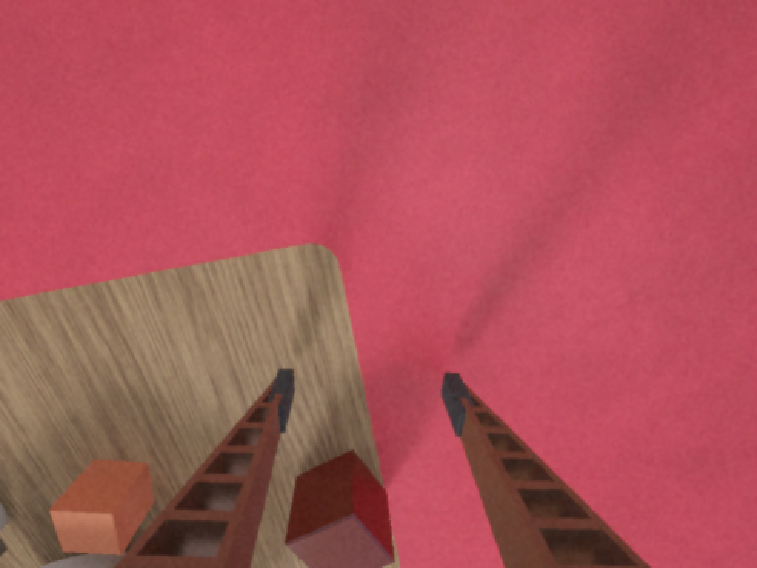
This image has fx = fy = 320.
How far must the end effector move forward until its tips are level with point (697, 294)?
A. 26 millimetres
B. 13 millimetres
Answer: B
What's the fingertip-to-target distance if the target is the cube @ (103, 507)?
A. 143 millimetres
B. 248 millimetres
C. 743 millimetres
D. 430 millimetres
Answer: A
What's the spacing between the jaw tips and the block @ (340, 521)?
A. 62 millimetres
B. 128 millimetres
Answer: A
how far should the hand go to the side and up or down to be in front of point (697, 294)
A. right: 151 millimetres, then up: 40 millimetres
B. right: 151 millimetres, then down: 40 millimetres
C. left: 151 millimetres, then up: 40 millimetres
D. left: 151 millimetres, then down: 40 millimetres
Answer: A
